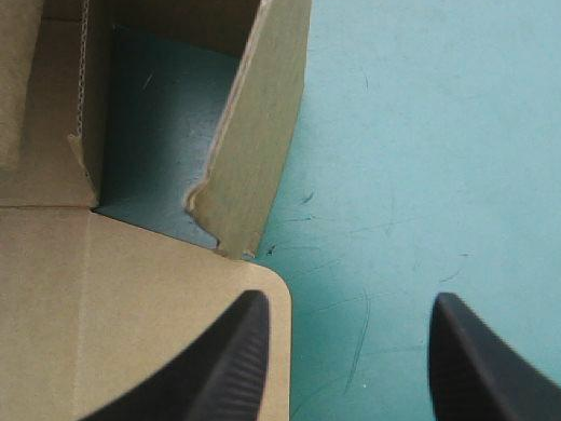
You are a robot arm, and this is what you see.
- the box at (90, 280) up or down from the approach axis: Down
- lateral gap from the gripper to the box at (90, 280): Left: 12.2 centimetres
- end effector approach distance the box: 11.9 centimetres
